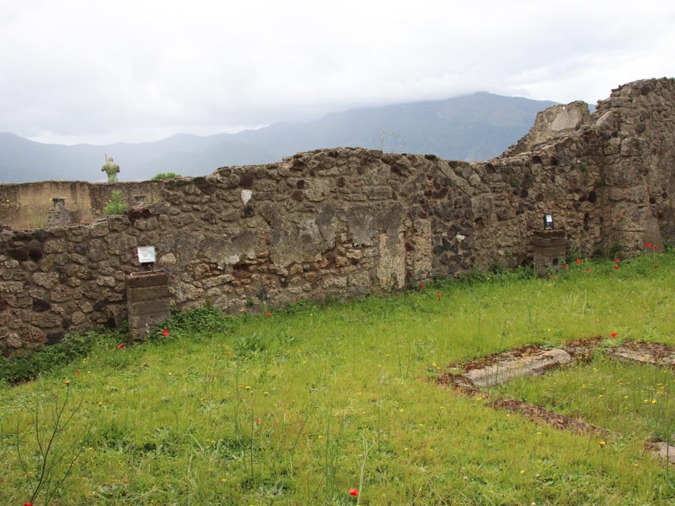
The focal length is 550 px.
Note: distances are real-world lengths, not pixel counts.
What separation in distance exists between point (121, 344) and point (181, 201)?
1.73m

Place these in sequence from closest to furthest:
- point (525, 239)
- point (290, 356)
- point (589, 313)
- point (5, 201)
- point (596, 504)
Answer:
point (596, 504), point (290, 356), point (589, 313), point (525, 239), point (5, 201)

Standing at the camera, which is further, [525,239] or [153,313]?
[525,239]

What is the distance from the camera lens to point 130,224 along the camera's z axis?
19.6 ft

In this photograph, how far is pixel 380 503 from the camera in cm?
275

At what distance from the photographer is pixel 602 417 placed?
388cm

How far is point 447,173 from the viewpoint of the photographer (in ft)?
27.7

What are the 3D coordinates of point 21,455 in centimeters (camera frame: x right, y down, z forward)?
(-180, 115, 309)

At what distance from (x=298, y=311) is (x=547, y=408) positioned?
3513mm

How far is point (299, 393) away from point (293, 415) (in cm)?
51

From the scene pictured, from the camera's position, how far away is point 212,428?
11.5 ft

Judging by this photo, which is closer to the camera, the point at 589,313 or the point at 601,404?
the point at 601,404

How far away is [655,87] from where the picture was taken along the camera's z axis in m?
10.5

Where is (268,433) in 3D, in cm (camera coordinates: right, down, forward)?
(-44, 114, 346)

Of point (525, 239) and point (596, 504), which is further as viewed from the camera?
point (525, 239)

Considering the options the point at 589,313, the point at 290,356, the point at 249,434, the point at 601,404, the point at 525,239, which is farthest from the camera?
the point at 525,239

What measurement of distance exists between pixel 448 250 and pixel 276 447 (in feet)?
18.8

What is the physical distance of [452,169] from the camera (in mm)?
8524

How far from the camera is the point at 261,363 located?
5.04 meters

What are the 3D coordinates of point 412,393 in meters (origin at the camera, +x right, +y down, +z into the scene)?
(0.57, 1.08, 4.22)

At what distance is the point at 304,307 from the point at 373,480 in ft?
13.6

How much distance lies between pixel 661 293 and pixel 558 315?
171cm

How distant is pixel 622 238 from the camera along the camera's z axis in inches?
392
